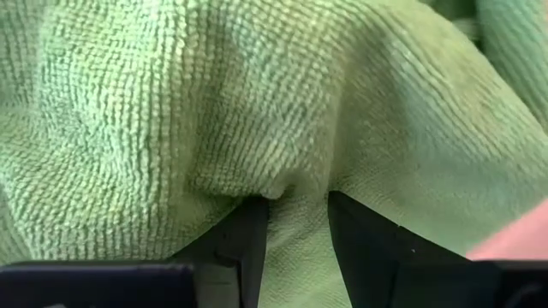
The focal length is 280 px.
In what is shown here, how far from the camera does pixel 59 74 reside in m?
0.076

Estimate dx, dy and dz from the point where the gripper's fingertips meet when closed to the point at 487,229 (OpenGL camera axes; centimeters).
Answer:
(7.6, -1.1, -0.2)

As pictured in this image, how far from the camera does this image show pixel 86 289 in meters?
0.035

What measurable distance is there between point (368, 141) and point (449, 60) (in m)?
0.035

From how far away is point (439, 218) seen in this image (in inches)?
4.45

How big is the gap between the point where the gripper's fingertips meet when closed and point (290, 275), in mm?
29

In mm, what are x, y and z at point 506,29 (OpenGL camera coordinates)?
(77, 42, -91)

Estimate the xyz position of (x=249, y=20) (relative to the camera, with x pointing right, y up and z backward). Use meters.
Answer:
(-0.007, 0.036, -0.073)

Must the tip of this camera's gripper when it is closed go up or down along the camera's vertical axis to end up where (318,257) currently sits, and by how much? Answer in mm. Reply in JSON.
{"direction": "down", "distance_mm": 21}

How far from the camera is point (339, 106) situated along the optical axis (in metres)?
0.088

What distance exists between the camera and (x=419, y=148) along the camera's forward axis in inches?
3.81

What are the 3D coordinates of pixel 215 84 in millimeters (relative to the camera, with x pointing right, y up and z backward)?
(-17, 21, -80)

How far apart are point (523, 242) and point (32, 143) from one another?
0.195 m

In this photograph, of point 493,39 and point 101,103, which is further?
point 493,39

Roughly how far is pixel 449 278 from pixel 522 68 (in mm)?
90

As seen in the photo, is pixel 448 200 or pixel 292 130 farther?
pixel 448 200

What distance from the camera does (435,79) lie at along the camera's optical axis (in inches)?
3.25

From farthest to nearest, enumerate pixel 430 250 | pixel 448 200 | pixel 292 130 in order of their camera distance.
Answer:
1. pixel 448 200
2. pixel 292 130
3. pixel 430 250

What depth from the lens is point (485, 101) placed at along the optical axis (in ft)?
0.288

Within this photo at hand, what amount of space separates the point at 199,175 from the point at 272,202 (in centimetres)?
2.7

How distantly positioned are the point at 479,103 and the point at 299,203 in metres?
0.066

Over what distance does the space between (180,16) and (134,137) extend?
0.034 metres

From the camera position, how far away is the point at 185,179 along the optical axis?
8.7 cm

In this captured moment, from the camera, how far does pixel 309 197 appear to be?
3.83 inches

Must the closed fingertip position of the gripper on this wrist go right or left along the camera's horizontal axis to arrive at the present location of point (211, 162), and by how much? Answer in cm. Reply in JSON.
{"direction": "left", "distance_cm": 3.1}

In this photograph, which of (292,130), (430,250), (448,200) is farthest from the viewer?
(448,200)
